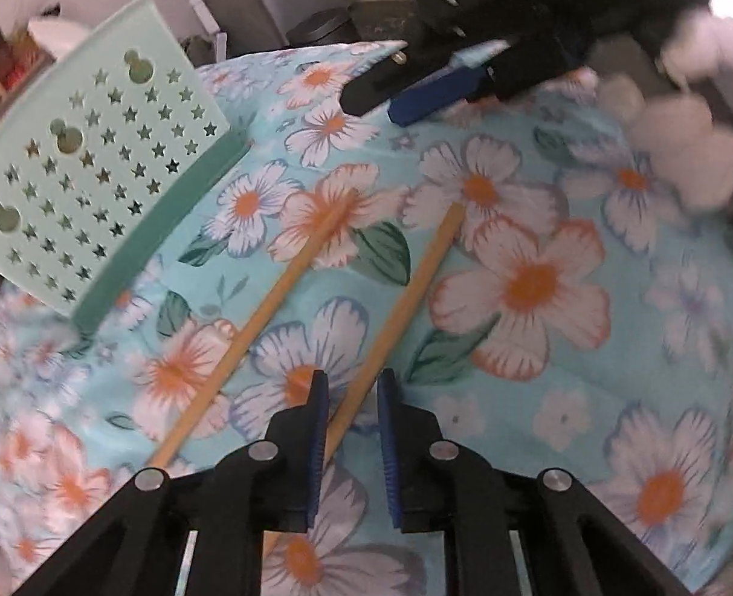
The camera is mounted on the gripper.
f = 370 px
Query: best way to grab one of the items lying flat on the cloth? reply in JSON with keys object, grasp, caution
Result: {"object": "thin wooden stick", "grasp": "close the jaws across its narrow width near the middle", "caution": "keep the fingertips from pinching the cloth underneath"}
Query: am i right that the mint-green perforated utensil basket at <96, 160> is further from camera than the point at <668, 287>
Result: yes
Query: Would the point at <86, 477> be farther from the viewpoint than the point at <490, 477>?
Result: yes
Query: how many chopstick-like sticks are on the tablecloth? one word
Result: Two
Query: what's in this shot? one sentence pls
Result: A black gripper reaches over a blue floral cloth with slim wooden sticks on it, with a mint-green container with star-shaped holes at the left and another dark gripper at the top right.
